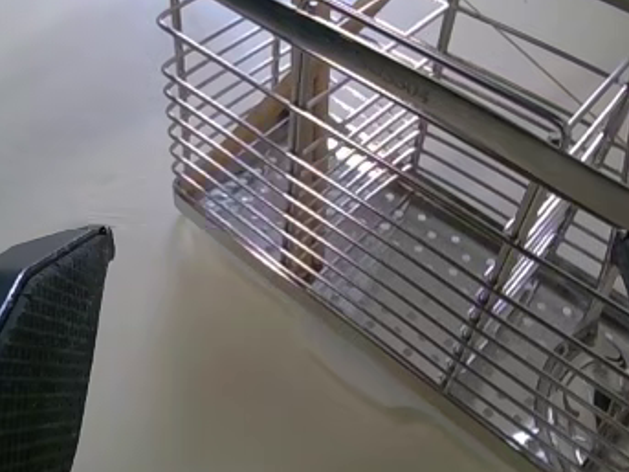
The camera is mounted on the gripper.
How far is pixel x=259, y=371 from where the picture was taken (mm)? 282 mm
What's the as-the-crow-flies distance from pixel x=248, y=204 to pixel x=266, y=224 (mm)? 12 mm
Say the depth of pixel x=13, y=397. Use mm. 67 mm
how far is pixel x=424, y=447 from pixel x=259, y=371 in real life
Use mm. 67 mm
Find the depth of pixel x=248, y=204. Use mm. 320 mm
